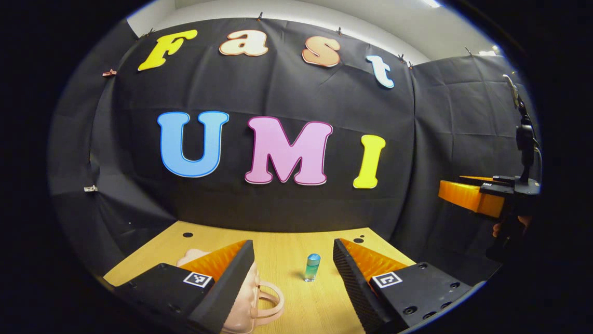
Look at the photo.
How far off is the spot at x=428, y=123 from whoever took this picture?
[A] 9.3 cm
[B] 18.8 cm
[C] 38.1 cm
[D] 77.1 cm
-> [D]
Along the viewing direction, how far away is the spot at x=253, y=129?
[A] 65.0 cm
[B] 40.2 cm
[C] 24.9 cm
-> [A]
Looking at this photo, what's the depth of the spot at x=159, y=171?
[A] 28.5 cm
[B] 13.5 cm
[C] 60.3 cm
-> [C]
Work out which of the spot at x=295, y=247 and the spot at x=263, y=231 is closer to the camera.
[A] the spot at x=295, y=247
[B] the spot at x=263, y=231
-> [A]
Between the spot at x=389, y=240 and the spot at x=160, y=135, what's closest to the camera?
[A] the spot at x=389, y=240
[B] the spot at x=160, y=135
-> [B]
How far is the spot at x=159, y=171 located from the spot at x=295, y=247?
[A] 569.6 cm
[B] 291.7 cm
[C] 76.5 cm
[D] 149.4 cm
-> [C]
